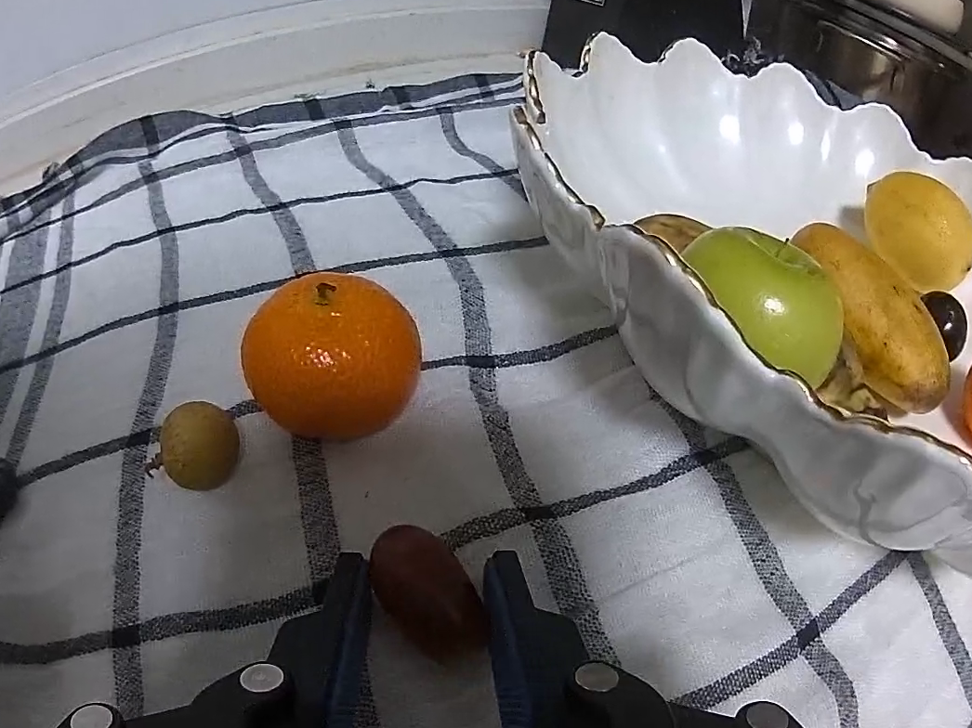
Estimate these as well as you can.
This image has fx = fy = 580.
**Question:** Is a finger opening of 9mm wide enough for the small dark red oval fruit near (423, 603)?
A) Yes
B) No
**Answer:** B

**Question:** In the image, should the green apple near (767, 310) move up or down to reach the small yellow-green fruit near (200, 445)?
A) down
B) up
**Answer:** A

**Question:** For the small yellow-green fruit near (200, 445), the stationary target, which direction must the small dark red oval fruit near (423, 603) be moved horizontally in the image?
A) left
B) right
**Answer:** A

**Question:** The green apple near (767, 310) is the target. Which way does the checked cloth near (604, 617) have to move in the image to reach it, right or left?
A) right
B) left
**Answer:** A

**Question:** Which way across the photo must the small dark red oval fruit near (423, 603) be dragged so that it reaches the white scalloped bowl near (743, 375)? Pick right or left.
A) right
B) left
**Answer:** A

